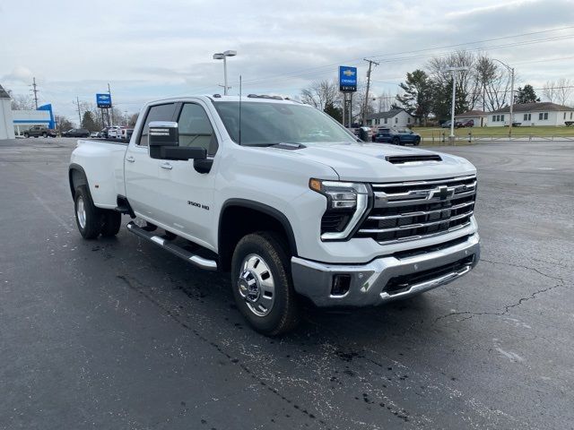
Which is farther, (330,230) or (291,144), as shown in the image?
(291,144)

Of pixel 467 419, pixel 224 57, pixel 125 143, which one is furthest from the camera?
pixel 224 57

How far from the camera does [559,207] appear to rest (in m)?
9.66

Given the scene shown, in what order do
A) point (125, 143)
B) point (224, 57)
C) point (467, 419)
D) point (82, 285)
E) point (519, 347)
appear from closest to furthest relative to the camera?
point (467, 419)
point (519, 347)
point (82, 285)
point (125, 143)
point (224, 57)

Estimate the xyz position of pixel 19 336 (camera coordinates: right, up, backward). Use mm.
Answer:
(-2197, -997, -3881)

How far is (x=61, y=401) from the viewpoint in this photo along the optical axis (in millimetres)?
2971

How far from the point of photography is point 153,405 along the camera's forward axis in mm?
2939

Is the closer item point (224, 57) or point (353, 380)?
point (353, 380)

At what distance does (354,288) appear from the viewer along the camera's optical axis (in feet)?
10.5

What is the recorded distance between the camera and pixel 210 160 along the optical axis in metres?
4.18

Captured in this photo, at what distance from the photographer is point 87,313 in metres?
4.35

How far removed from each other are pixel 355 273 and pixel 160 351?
1.63 metres

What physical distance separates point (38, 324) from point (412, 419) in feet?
10.5

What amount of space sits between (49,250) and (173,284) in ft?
8.13

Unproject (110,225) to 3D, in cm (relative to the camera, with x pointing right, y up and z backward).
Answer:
(-264, -15, -707)

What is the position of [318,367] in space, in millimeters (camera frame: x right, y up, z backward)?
(229, -1100, -3402)

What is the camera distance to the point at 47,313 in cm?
435

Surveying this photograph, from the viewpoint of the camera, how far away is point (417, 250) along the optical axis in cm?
354

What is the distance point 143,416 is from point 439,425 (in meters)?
1.75

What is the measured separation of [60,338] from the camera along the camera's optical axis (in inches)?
151

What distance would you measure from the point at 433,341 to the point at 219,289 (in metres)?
2.24

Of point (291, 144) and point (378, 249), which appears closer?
point (378, 249)

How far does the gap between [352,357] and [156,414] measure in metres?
1.46
